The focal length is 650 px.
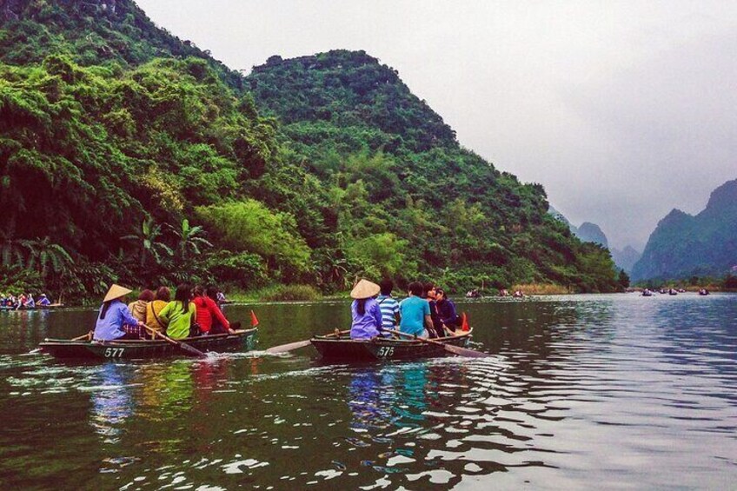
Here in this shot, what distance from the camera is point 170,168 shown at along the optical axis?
54.8 meters

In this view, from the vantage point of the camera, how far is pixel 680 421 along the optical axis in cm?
792

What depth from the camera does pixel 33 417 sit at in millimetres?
7945

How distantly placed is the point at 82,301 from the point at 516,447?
1489 inches

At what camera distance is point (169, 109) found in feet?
191

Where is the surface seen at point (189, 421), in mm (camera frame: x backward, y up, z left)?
(-7754, -2100, 2136)

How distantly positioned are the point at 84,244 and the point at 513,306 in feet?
95.5

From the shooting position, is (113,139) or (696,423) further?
(113,139)

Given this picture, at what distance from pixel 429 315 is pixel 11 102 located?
102 feet

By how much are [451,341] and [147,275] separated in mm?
34828

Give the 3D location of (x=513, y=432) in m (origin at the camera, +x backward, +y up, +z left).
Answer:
(-7.26, -2.09, -1.62)

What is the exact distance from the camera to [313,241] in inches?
2625

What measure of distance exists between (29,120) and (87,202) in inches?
231

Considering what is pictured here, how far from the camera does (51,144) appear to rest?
38.2 m

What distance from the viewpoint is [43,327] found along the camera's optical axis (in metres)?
22.9

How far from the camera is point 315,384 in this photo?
10.6 metres

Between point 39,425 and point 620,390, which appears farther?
point 620,390

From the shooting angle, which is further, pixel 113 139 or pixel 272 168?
pixel 272 168

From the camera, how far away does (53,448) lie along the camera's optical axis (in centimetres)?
645

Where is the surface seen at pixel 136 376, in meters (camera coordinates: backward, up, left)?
(-11.45, -2.32, 4.11)

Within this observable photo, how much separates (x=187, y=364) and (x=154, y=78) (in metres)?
52.3

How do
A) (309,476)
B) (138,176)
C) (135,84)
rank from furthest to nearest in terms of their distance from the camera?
(135,84)
(138,176)
(309,476)

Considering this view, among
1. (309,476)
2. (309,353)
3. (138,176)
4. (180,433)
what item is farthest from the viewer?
(138,176)
